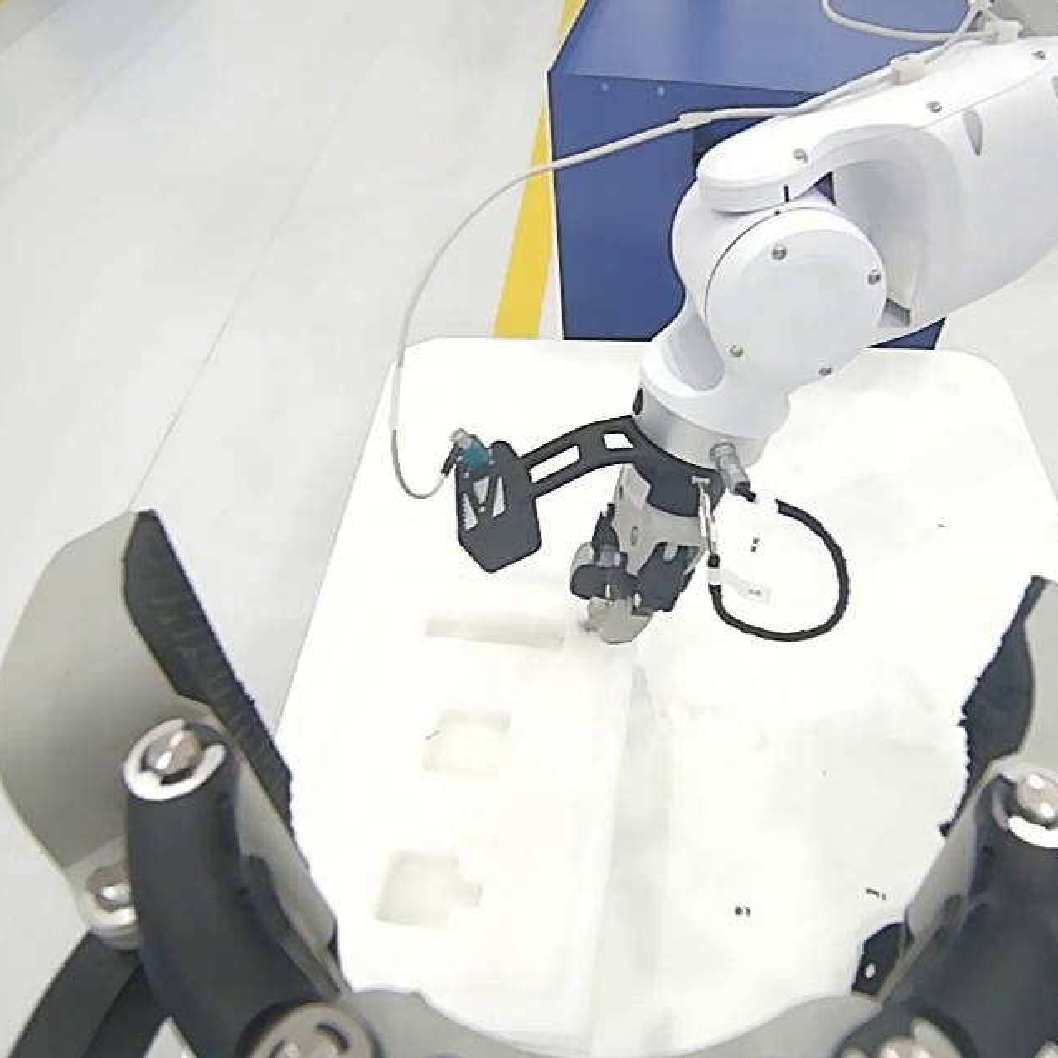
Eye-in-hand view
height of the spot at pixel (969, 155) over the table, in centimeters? 35.6
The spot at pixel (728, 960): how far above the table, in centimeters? 0.0
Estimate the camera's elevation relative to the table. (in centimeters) 50.0
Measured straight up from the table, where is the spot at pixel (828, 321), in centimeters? 29.7
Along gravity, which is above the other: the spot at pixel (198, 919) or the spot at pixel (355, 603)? spot at pixel (198, 919)
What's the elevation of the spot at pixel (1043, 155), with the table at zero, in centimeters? 35.3
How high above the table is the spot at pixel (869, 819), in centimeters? 0.0
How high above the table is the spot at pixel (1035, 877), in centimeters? 42.0
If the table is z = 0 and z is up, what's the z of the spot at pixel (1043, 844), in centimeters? 41.9
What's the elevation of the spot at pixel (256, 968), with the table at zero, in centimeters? 42.1
